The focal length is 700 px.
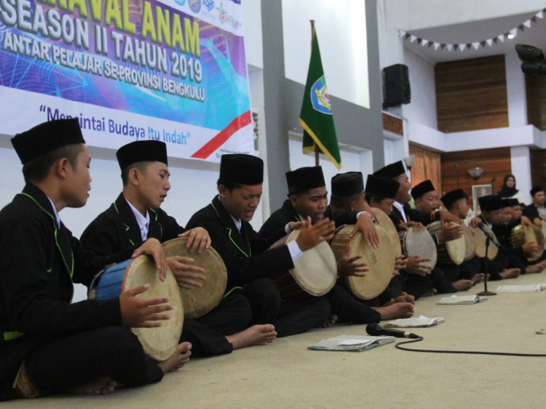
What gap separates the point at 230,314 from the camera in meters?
3.43

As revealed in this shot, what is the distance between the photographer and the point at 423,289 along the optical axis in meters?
5.76

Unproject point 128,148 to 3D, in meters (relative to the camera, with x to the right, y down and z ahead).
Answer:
(-0.74, -0.29, 3.56)

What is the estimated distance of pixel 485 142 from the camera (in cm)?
1524

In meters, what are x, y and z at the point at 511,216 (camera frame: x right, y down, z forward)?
(2.85, 0.14, 8.30)

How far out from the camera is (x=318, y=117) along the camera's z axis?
25.7 ft

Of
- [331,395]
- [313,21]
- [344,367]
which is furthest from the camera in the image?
[313,21]

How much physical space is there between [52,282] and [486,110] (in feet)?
46.8

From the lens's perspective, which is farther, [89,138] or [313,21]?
[313,21]

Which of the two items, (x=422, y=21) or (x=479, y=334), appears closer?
(x=479, y=334)

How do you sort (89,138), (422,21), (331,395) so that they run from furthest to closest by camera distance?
(422,21)
(89,138)
(331,395)

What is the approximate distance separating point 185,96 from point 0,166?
185 cm

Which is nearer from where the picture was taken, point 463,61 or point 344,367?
point 344,367

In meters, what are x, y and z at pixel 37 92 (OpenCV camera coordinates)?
(-1.47, -0.70, 4.37)

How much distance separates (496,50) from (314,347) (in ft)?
43.0

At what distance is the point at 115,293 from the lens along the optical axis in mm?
2502

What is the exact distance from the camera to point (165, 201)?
19.7 feet

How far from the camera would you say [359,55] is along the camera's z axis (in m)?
10.4

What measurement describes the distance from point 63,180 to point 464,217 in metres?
5.60

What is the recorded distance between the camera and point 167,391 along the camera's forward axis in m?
2.49

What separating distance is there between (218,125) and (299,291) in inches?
108

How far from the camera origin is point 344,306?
412 centimetres

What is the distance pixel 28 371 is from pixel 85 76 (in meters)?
2.84
